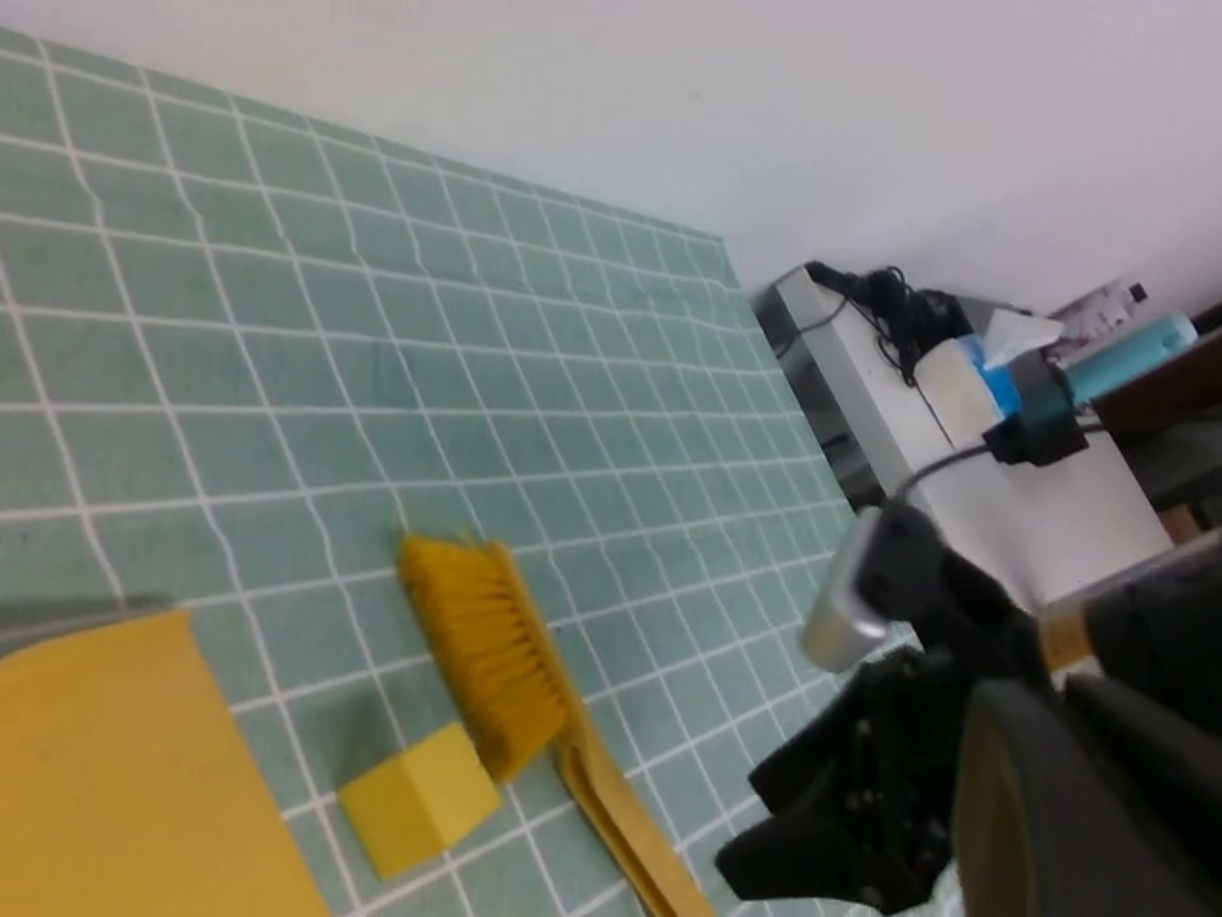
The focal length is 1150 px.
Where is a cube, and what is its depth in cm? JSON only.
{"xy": [421, 799], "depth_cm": 38.8}
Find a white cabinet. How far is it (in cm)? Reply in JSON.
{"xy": [1041, 522], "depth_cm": 133.8}
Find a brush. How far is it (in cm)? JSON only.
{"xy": [478, 642], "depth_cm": 48.1}
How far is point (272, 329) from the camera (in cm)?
50.3
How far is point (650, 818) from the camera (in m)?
0.512
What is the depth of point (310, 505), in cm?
46.6
